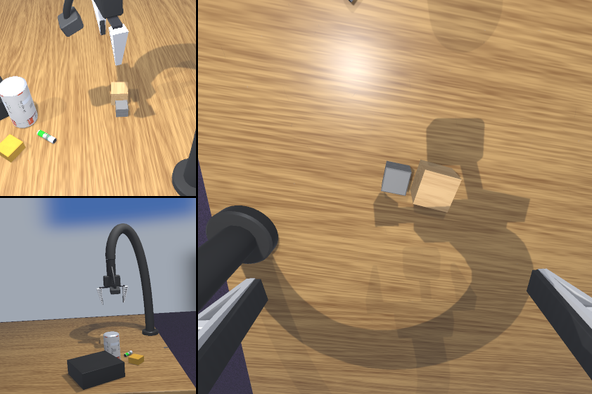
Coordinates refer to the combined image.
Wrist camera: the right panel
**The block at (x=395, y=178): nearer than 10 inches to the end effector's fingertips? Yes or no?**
Yes.

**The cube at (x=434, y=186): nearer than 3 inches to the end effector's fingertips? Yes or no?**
No.

